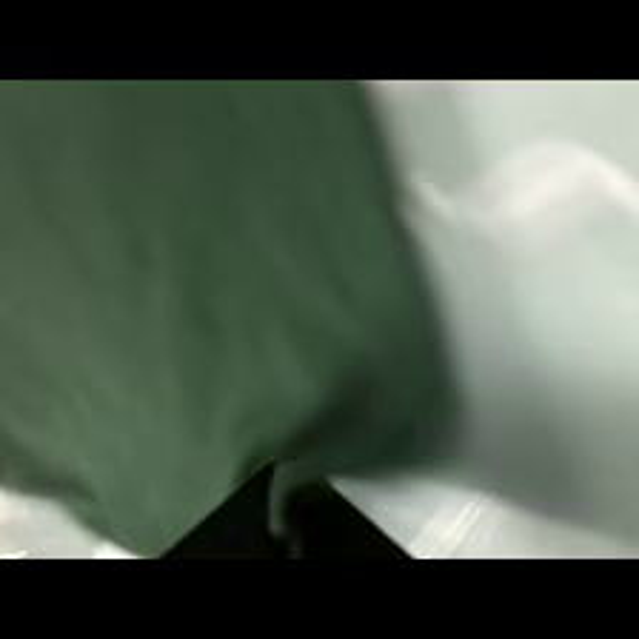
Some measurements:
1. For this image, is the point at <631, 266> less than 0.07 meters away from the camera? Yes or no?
no
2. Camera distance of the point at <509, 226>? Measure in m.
0.115 meters
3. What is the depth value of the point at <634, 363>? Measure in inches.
4.3 inches
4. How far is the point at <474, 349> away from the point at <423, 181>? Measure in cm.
3.6 centimeters
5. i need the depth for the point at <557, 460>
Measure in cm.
13.2 centimeters
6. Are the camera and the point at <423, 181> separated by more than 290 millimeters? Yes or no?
no
